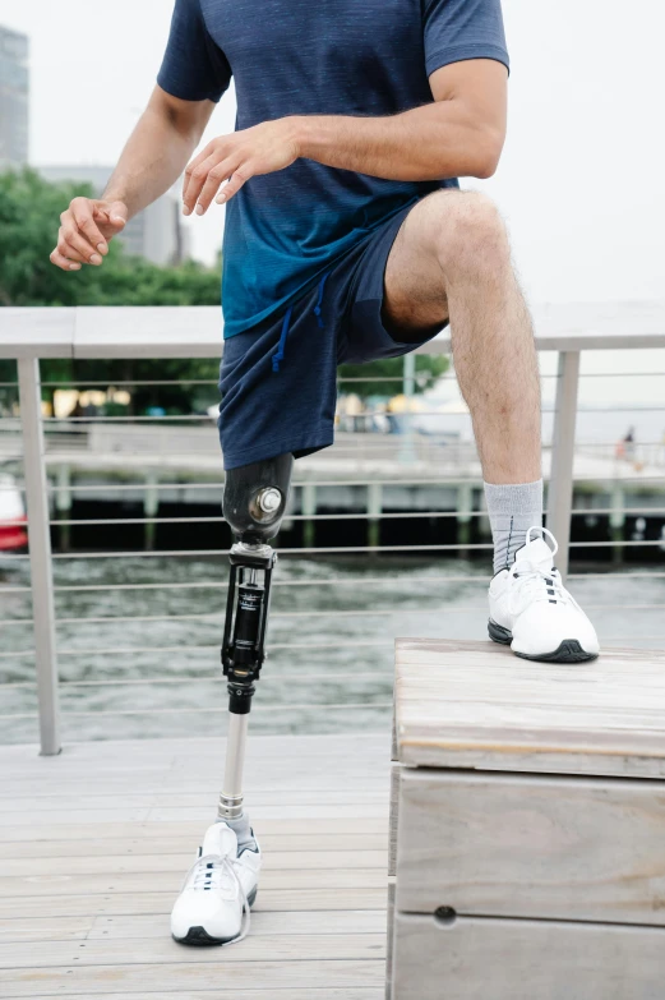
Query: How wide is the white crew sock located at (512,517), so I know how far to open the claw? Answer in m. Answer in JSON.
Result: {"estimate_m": 0.07}
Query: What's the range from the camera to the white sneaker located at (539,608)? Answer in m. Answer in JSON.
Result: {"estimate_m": 1.99}
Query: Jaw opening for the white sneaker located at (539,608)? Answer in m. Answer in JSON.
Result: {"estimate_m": 0.11}
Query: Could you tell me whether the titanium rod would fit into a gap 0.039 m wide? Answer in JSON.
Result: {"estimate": true}
